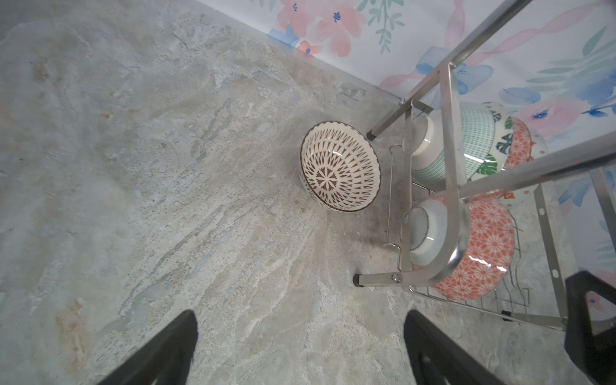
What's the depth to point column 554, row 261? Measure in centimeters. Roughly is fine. 35 cm
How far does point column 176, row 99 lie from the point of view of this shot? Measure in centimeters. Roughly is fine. 27 cm
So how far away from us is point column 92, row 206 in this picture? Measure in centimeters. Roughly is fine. 21 cm
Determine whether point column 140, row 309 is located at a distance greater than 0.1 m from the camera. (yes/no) yes
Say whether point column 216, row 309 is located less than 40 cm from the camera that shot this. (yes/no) yes
